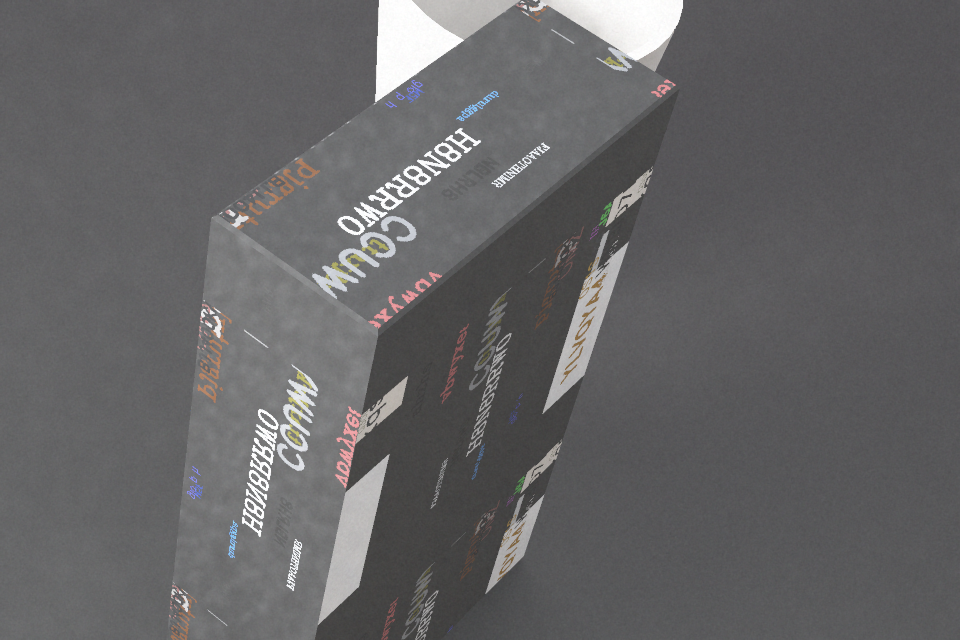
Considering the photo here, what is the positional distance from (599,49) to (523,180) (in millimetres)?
44

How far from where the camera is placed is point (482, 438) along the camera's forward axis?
0.412 meters

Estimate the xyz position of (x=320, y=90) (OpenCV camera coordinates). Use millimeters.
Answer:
(-51, -73, 613)

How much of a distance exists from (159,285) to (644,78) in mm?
207

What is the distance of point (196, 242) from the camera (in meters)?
0.559

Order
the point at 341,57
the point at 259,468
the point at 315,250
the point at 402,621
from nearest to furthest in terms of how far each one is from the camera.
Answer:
1. the point at 315,250
2. the point at 259,468
3. the point at 402,621
4. the point at 341,57

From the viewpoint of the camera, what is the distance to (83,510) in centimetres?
49.0

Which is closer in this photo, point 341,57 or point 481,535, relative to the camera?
point 481,535

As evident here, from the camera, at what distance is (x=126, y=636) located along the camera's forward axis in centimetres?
46.7

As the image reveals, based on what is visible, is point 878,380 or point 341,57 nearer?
point 878,380

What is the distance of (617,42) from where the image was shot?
53.2 centimetres

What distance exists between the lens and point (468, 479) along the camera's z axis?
0.421 meters

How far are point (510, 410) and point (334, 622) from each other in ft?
0.195

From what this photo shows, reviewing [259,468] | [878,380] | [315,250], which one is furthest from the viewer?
[878,380]

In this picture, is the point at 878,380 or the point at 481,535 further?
the point at 878,380

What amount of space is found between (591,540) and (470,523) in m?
0.077

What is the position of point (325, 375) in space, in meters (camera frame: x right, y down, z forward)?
(-0.027, 0.010, 0.342)

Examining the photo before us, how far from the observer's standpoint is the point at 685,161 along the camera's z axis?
2.039 ft

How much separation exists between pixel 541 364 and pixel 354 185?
0.084m

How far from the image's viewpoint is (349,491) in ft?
1.182

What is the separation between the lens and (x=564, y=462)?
0.528 m

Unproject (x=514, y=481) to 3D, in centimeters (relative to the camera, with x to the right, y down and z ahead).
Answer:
(0.8, 3.8, 45.4)

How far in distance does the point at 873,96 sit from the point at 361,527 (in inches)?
13.59
